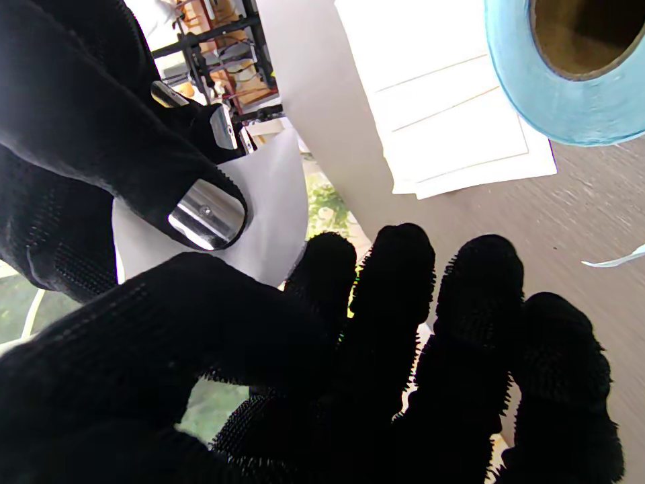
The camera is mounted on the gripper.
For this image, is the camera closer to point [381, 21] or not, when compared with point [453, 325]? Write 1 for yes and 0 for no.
0

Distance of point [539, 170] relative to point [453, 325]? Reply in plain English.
It comes to 0.189 meters.

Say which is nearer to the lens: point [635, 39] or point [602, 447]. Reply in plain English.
Should be point [602, 447].

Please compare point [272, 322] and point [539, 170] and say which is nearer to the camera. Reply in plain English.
I'd say point [272, 322].

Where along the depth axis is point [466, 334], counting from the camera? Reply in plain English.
It's roughly 0.081 meters from the lens.

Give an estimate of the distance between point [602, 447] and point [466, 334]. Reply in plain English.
approx 0.036 meters

